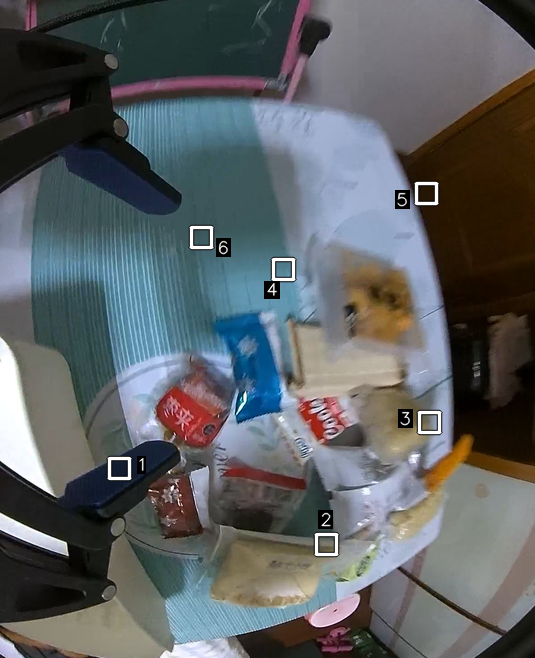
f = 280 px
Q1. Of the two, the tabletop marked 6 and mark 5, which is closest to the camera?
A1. the tabletop marked 6

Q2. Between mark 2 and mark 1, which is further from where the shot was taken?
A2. mark 2

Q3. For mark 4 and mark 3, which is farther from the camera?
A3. mark 3

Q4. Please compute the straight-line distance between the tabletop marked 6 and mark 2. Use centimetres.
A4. around 27.8 cm

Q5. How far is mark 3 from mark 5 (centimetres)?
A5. around 137.8 cm

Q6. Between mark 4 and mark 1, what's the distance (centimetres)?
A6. around 19.4 cm

